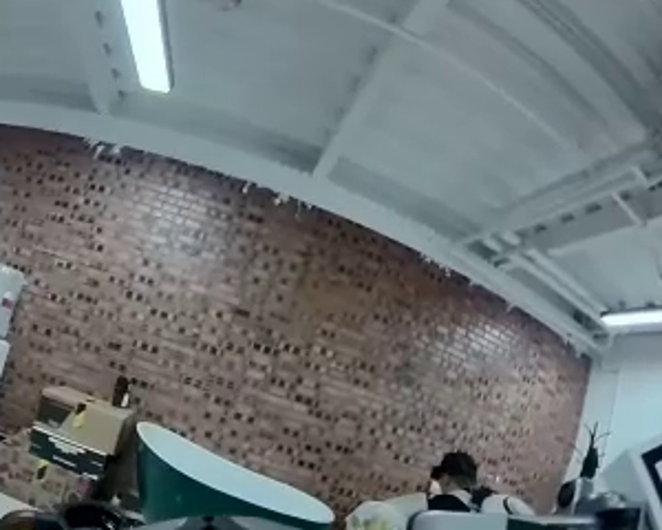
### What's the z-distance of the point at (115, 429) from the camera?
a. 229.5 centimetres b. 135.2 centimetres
b.

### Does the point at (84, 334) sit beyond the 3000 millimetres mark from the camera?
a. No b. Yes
a.

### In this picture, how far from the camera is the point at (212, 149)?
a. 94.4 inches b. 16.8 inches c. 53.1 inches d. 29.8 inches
a.

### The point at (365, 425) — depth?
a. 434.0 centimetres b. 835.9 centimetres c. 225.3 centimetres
c.

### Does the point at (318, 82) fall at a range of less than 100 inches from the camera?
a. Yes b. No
a.

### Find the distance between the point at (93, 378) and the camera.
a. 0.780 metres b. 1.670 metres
b.

